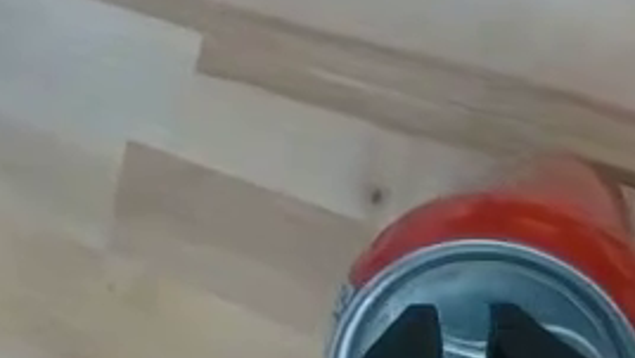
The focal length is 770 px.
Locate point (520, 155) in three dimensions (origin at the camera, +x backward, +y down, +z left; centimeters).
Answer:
(-23.6, -0.7, -6.3)

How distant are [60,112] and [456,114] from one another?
146 millimetres

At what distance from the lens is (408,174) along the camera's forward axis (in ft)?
0.817

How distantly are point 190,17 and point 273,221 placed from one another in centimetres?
7.5

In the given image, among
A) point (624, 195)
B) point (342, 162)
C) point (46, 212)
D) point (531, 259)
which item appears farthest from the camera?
point (46, 212)

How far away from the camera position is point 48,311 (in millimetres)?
304

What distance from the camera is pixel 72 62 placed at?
289 mm

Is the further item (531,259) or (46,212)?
(46,212)

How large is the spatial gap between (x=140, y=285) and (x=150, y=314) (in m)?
0.011

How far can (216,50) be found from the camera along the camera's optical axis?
0.882ft

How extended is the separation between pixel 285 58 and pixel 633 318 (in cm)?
17.0

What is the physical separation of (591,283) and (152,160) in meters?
0.197

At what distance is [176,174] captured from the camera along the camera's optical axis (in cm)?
27.9

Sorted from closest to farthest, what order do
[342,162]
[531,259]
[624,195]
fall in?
[531,259] < [624,195] < [342,162]

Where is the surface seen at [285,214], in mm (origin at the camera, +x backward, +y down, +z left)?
(-266, 12, 10)

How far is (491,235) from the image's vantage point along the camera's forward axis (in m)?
0.118

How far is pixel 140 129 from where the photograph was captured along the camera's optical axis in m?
0.282

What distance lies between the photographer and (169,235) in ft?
0.926

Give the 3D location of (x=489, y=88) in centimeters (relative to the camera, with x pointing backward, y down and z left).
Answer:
(-23.7, -2.8, -5.4)

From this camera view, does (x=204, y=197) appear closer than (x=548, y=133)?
No

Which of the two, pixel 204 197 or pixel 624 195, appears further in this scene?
pixel 204 197

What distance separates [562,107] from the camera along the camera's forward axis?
0.230 metres

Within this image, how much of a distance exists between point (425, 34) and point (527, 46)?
3.2 cm
